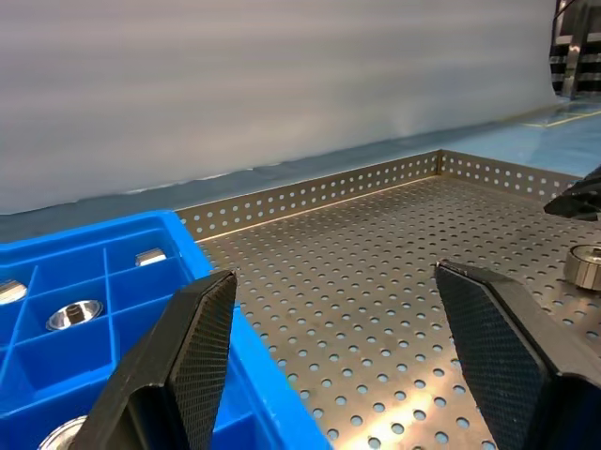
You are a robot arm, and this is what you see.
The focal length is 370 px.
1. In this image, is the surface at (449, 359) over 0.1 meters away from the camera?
Yes
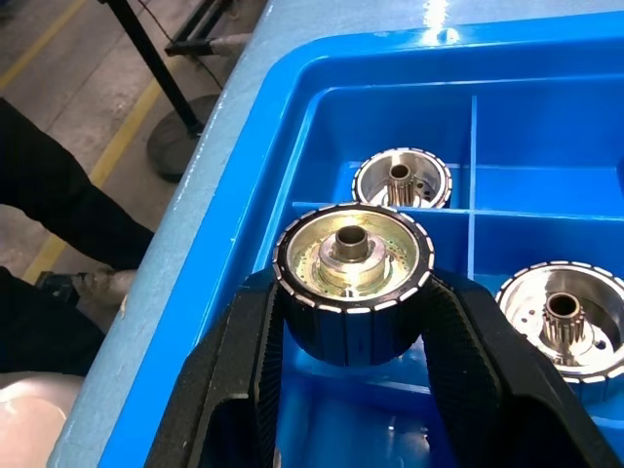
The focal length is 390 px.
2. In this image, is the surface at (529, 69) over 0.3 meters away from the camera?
No
